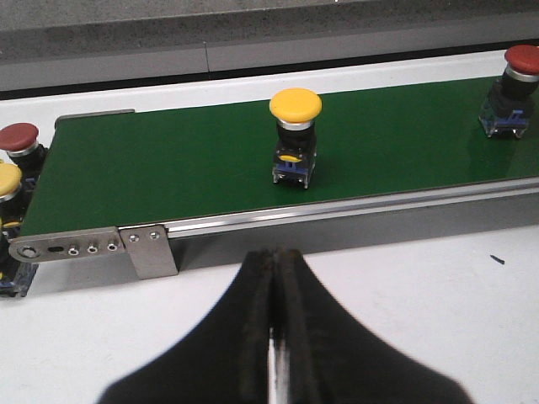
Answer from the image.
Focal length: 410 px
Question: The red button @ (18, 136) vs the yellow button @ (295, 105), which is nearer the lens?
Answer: yellow button

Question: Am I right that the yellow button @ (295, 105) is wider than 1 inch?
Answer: yes

